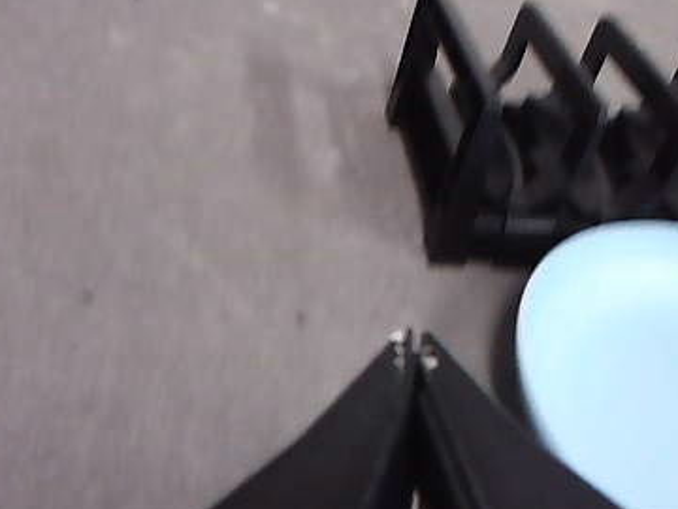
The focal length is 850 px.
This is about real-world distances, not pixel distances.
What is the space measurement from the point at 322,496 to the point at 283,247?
0.28 metres

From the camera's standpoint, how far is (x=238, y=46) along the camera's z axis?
1.610 feet

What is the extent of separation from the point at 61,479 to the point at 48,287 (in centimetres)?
8.0

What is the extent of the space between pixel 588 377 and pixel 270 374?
0.416 ft

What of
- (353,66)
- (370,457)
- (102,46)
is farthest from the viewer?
(353,66)

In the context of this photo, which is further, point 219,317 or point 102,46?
point 102,46

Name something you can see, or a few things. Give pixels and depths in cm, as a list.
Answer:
- rack (645, 132): 42.2 cm

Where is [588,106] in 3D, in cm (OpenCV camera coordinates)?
(10.7, -6.4, 35.7)

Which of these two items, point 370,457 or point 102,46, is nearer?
point 370,457

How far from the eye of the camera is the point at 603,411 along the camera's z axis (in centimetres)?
32.7

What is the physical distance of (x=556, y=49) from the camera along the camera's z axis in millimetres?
384

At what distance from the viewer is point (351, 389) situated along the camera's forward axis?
4.38 inches

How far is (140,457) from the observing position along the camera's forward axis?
27.3cm

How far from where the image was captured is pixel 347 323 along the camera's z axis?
335mm

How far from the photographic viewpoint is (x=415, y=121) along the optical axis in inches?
17.31

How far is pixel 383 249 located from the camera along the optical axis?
0.38 m

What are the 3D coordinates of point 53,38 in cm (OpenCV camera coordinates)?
(-14.7, -11.2, 45.2)

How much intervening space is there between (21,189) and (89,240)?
0.130 ft
